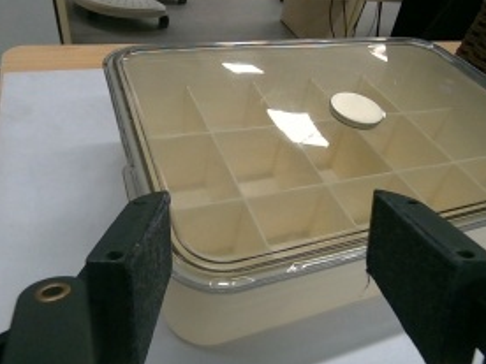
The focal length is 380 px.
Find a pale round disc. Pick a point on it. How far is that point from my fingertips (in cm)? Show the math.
Where the fingertips would meet: pixel (263, 222), depth ≈ 11.4 cm
Pale round disc: pixel (356, 111), depth ≈ 24.5 cm
Ahead = object depth - fingertip depth = 24.5 - 11.4 = 13.1 cm
Right of the fingertips ≈ 7.1 cm
Down from the fingertips ≈ -6.2 cm
Distance = √(ahead² + right² + down²) = √(13.1² + 7.1² + (-6.2)²) = 16.1 cm
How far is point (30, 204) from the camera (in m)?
0.261
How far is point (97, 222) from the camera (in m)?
0.259
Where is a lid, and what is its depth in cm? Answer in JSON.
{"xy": [270, 171], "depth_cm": 30.3}
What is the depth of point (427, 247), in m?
0.077
